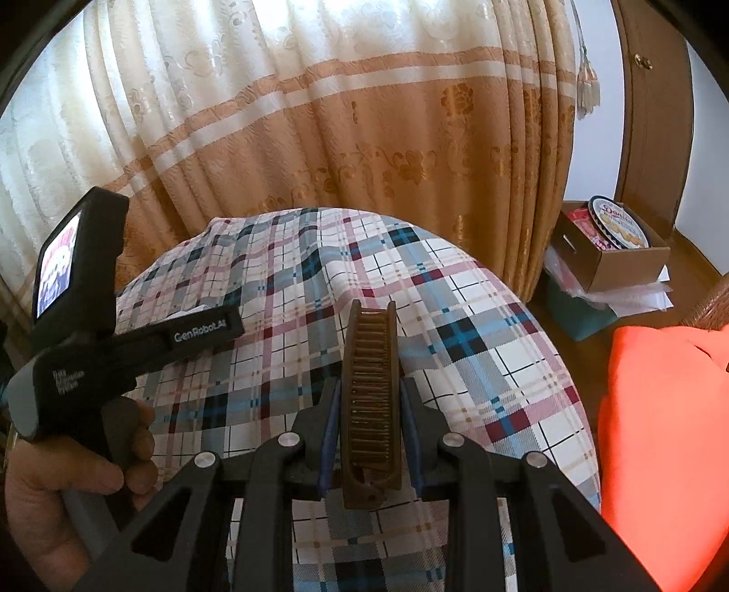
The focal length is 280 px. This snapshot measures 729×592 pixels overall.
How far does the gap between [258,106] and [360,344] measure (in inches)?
16.79

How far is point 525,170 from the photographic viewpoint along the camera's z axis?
47.8 cm

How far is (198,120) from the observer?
324mm

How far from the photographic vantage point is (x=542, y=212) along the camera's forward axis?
1.813 ft

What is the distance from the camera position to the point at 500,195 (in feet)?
1.71

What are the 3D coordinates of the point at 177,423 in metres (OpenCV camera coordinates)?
(-0.133, 0.077, 0.152)

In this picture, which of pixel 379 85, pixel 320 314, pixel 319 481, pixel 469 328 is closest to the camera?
pixel 319 481

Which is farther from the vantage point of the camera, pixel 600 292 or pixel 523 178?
pixel 600 292

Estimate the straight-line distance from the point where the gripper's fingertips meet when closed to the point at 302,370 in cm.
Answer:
5.3

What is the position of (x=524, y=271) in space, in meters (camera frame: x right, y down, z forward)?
(0.435, -0.117, 0.686)

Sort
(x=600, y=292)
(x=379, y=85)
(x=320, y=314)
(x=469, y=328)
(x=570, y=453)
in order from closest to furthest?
(x=570, y=453) → (x=469, y=328) → (x=320, y=314) → (x=379, y=85) → (x=600, y=292)

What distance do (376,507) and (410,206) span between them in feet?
1.96

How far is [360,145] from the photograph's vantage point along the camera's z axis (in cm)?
44.7

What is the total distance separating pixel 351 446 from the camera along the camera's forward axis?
3.86 inches

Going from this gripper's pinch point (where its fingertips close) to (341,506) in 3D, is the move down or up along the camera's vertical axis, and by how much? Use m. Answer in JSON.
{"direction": "down", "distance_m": 0.051}

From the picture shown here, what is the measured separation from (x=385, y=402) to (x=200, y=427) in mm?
128

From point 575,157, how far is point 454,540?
3.239ft

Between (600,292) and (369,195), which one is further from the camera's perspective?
(600,292)

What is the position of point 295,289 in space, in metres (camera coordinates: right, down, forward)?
(-0.056, -0.019, 0.213)

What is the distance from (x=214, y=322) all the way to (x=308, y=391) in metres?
0.07

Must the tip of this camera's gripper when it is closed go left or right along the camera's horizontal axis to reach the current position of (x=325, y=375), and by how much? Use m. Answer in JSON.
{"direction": "left", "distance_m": 0.025}

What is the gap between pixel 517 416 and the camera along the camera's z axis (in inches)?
4.30

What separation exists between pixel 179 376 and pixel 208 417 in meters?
0.06

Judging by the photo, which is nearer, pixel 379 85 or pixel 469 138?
pixel 379 85

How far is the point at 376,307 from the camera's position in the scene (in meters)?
0.17

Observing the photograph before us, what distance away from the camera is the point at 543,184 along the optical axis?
1.651 feet

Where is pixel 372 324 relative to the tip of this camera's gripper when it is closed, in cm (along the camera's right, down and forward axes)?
(0.1, -3.1, 0.4)
